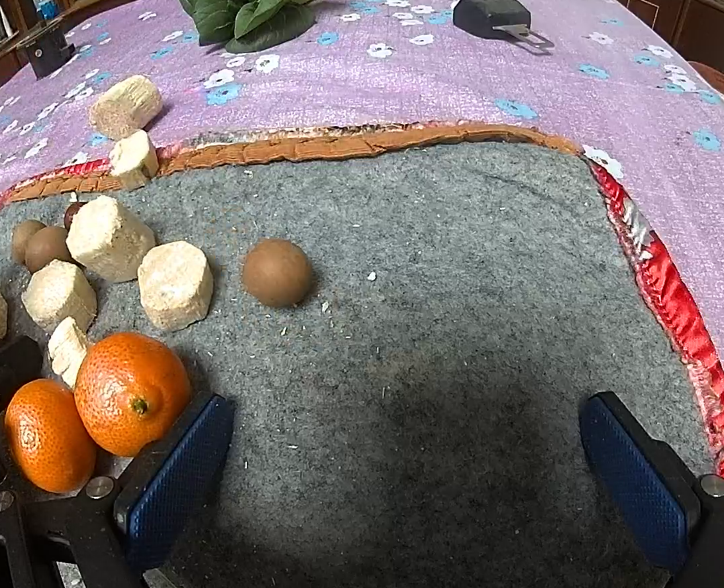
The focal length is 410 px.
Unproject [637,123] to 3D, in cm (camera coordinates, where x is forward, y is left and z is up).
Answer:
(18.5, -15.7, 9.9)

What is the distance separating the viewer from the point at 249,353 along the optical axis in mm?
123

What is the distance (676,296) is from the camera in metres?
0.111

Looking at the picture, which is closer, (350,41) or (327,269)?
(327,269)

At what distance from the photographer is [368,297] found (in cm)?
13.0

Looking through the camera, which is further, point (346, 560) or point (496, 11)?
point (496, 11)

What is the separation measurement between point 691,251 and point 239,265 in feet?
0.598

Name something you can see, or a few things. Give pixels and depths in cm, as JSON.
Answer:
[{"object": "black key fob", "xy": [492, 16], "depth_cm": 23.9}, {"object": "purple flowered cloth", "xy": [466, 86], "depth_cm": 20.6}]

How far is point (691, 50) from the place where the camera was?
0.791 meters

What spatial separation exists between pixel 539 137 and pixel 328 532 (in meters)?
0.160

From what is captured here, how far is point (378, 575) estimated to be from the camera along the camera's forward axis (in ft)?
0.279

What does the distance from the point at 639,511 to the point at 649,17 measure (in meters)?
1.393

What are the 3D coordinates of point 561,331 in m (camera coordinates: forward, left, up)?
(0.115, -0.060, -0.012)

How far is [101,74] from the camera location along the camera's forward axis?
0.298 m

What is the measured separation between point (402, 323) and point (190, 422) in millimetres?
67

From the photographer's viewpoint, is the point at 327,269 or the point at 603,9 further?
the point at 603,9

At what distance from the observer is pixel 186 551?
0.090 metres

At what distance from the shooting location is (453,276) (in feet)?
0.428
